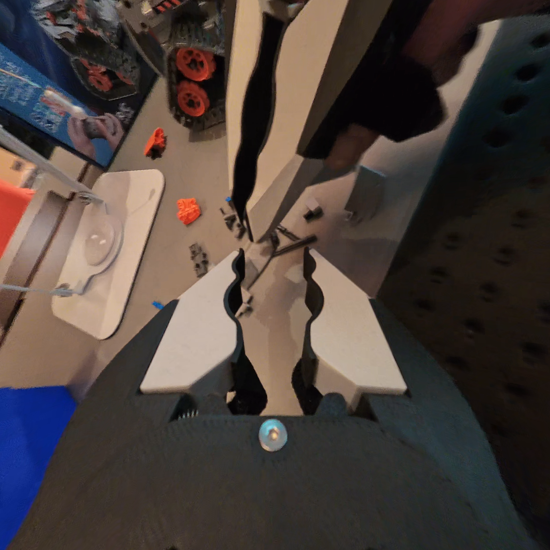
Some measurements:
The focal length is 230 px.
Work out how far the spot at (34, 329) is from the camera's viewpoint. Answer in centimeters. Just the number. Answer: 35.4
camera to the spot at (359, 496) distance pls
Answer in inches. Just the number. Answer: 1.6
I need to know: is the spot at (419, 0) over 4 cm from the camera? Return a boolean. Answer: true
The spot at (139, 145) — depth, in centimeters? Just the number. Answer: 34.2
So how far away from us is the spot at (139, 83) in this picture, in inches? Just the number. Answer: 13.7
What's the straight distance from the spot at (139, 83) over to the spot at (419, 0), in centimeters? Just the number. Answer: 43.6
